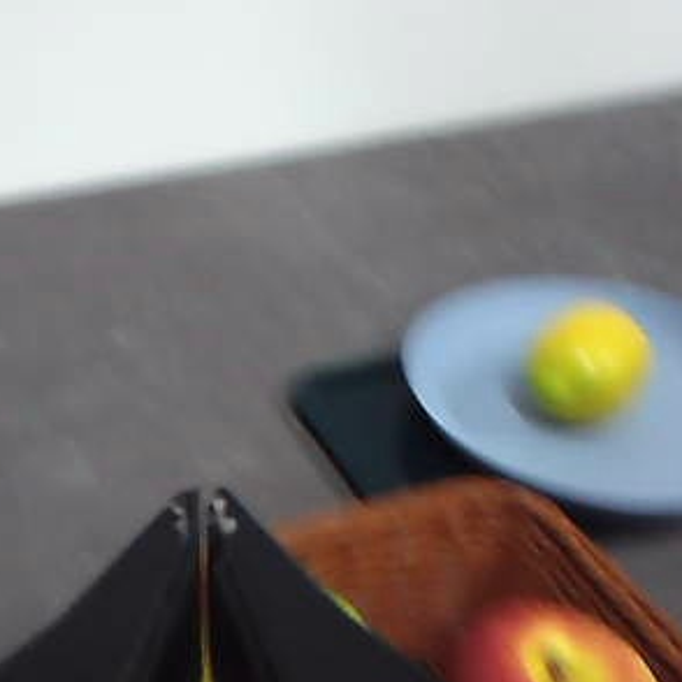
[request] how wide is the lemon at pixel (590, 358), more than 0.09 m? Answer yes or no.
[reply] no
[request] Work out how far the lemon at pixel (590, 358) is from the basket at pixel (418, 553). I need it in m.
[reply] around 0.172 m
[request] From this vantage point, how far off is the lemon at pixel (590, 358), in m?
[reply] around 0.542 m
